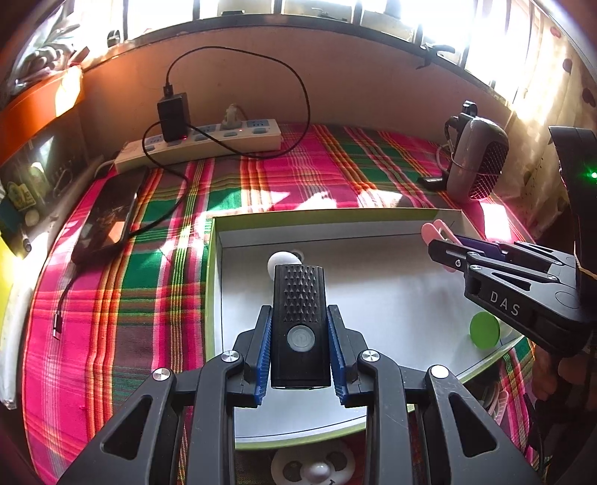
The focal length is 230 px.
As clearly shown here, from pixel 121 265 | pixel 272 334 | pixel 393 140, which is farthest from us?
pixel 393 140

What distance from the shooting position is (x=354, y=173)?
0.28m

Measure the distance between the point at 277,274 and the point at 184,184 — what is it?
7.74 inches

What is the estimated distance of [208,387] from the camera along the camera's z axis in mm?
61

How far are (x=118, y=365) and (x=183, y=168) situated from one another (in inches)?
9.79

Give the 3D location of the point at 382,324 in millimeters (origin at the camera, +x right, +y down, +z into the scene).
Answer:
(60, 51, 153)

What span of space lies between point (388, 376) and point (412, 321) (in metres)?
0.11

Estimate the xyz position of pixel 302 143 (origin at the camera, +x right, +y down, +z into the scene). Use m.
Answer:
(0.006, -0.169, 0.325)

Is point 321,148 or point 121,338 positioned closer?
point 121,338

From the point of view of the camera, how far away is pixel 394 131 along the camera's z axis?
1.383 ft

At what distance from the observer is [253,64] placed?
0.28 meters

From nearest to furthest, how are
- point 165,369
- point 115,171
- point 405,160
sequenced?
point 165,369 < point 115,171 < point 405,160

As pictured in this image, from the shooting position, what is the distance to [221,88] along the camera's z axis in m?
0.31

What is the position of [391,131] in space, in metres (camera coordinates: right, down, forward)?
(0.202, -0.265, 0.422)

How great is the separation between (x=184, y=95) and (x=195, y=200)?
0.17 meters

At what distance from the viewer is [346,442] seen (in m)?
0.10

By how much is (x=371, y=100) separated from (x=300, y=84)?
0.14 meters

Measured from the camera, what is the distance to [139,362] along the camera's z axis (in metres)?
0.12

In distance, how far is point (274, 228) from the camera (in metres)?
0.17

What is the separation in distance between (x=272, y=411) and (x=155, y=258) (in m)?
0.15

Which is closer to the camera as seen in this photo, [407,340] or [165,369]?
[165,369]

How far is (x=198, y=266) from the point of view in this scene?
170 mm

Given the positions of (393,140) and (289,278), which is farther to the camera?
(393,140)
